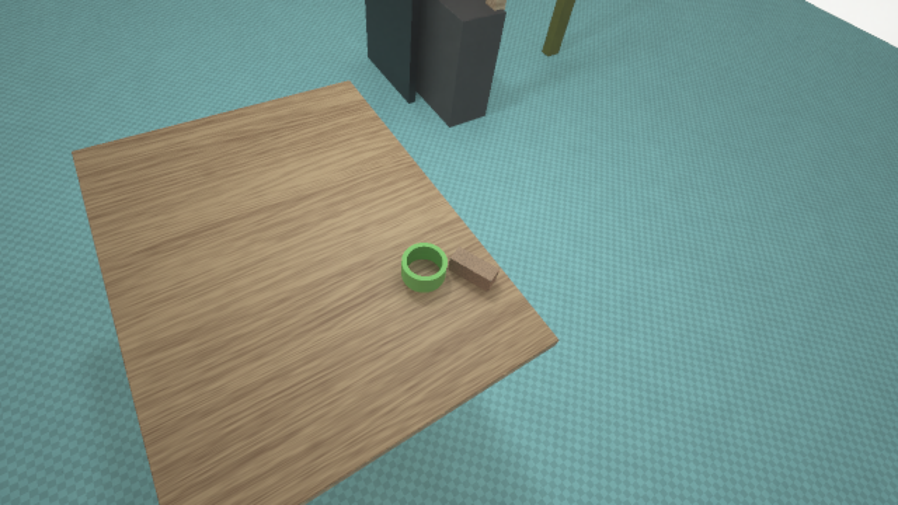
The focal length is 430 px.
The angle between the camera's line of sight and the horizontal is 54°.
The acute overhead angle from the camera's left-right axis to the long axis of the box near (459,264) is 32°.
